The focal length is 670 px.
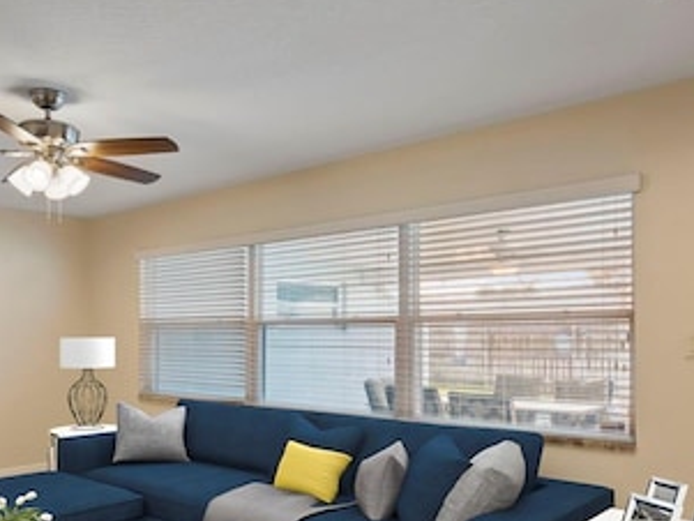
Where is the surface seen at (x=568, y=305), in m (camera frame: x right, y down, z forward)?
(1.17, 0.26, 3.69)

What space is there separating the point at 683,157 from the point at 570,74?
68 cm

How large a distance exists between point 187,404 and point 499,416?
7.57 feet

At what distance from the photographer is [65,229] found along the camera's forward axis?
21.9 ft

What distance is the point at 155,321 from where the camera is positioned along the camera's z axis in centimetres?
603

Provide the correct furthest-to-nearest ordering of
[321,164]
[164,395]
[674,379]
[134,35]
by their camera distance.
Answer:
[164,395]
[321,164]
[674,379]
[134,35]

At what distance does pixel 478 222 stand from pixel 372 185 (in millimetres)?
836

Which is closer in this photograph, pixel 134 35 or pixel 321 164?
pixel 134 35

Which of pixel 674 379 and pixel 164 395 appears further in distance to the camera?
pixel 164 395

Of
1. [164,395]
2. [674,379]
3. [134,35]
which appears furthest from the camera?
[164,395]

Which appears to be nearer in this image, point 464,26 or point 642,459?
point 464,26

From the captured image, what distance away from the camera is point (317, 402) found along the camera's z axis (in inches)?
186

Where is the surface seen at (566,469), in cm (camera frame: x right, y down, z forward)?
(116, 112, 356)

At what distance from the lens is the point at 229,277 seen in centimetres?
547

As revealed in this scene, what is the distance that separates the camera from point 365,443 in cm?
376

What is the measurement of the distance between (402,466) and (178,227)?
11.3ft

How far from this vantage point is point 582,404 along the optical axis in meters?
3.59

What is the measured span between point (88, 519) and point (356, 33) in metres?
2.85

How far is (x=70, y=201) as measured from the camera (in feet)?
20.0

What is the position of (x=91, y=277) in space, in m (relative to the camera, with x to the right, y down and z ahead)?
(-2.67, 0.19, 6.79)

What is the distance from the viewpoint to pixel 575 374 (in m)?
3.63

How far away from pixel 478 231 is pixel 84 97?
229 centimetres

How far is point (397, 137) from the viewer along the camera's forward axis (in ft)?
14.1
